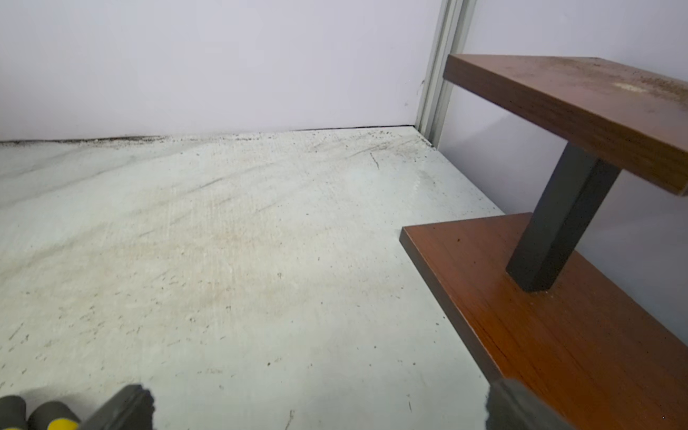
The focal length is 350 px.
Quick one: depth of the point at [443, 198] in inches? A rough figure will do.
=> 16 inches.
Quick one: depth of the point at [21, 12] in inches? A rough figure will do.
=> 13 inches.
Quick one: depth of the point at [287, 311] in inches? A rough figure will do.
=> 10 inches.
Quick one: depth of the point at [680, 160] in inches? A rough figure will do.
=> 6 inches.
